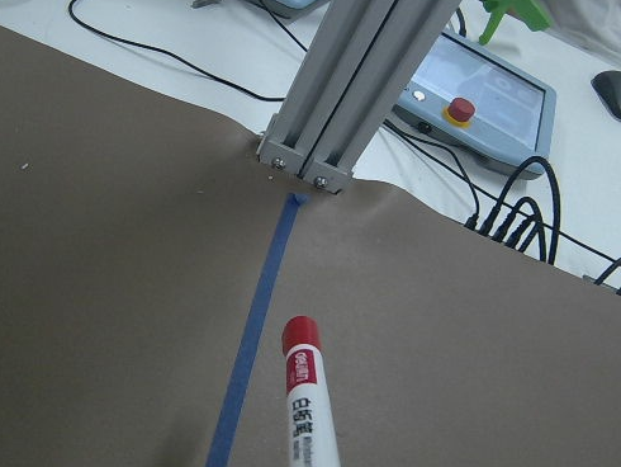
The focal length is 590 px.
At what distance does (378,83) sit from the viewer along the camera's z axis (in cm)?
35.9

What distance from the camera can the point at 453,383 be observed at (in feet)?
1.220

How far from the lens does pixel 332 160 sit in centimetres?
40.7

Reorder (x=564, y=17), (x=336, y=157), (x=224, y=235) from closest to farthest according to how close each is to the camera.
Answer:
(x=224, y=235) < (x=336, y=157) < (x=564, y=17)

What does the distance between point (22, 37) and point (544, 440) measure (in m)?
0.439

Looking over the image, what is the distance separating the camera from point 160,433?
283 millimetres

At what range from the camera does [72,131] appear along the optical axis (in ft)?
1.216

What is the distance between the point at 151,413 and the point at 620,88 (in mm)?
927

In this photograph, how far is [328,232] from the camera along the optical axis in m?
0.405

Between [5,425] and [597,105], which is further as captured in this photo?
[597,105]

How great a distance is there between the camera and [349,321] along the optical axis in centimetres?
36.8

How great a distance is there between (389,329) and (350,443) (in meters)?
0.082

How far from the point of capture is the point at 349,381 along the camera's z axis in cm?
34.3

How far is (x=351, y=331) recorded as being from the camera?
14.33 inches

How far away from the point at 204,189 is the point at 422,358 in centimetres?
17.6

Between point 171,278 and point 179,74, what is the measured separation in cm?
33.8

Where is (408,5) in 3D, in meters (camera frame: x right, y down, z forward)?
(0.054, -0.125, 0.323)

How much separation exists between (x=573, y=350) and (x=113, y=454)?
1.055ft

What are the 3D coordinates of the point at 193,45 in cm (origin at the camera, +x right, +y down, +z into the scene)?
(-13.1, -21.0, 64.6)

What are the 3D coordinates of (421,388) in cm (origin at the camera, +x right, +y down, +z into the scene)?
(6.6, 9.3, 36.0)

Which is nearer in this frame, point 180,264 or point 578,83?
point 180,264

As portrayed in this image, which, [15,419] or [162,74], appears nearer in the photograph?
[15,419]

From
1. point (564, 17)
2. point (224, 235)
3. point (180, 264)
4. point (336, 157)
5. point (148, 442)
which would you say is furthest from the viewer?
point (564, 17)
